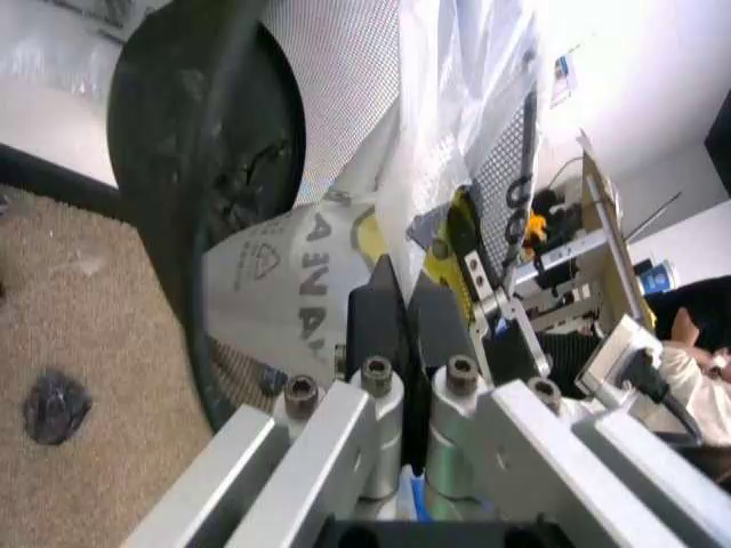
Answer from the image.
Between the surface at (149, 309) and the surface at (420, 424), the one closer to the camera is the surface at (420, 424).
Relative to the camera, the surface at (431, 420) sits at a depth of 9.3 centimetres.
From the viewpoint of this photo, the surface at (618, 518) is 5.4 centimetres away.
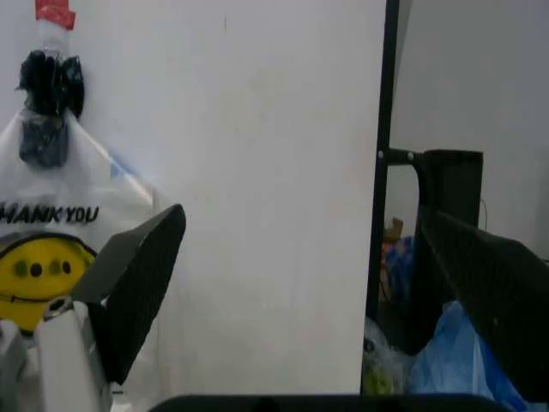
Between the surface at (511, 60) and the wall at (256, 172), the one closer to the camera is the wall at (256, 172).
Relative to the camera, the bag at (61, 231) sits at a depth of 41.2 centimetres.
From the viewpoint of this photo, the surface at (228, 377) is 45.8 centimetres away.
